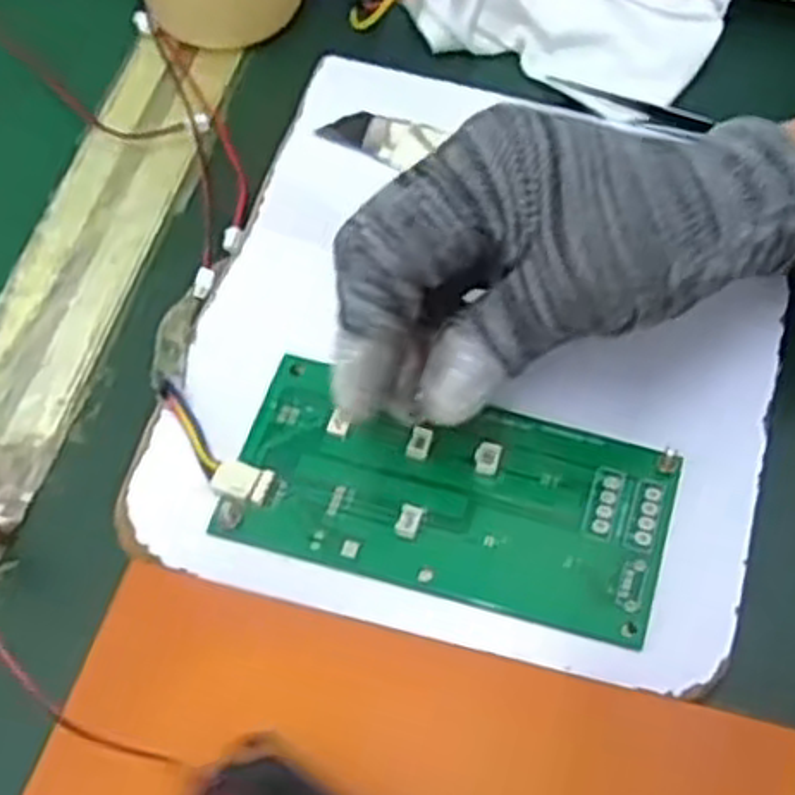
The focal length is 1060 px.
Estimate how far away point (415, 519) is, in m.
0.325
